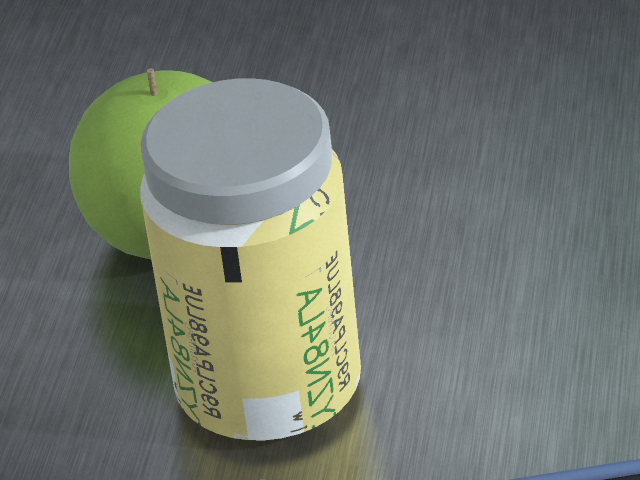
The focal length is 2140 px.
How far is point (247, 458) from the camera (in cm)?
70.6
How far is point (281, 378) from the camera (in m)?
0.686
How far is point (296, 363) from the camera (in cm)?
68.5
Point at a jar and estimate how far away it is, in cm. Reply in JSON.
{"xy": [251, 258], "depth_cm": 65.3}
